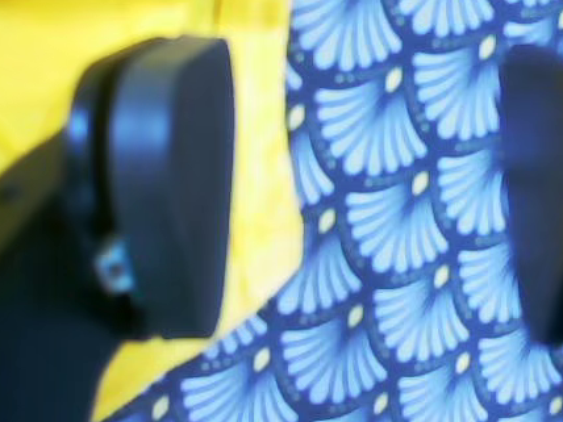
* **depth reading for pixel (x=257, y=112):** 174mm
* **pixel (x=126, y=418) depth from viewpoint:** 191mm
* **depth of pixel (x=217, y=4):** 163mm
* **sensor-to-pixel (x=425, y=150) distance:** 190mm
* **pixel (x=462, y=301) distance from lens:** 206mm
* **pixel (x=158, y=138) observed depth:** 86mm
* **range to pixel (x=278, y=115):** 176mm
